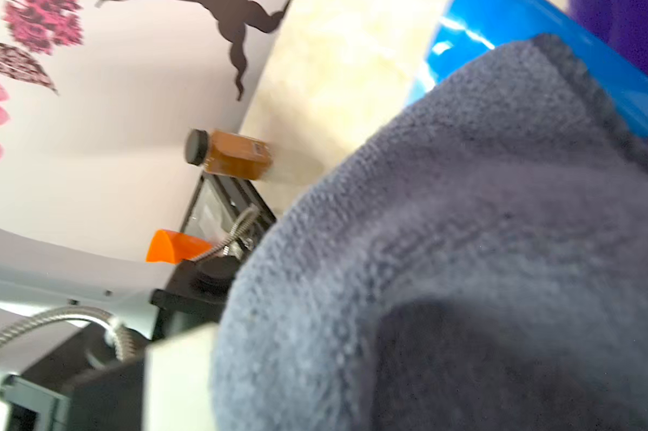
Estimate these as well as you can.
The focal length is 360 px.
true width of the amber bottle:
2.0 in
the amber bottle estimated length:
4.4 in
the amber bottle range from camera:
18.5 in
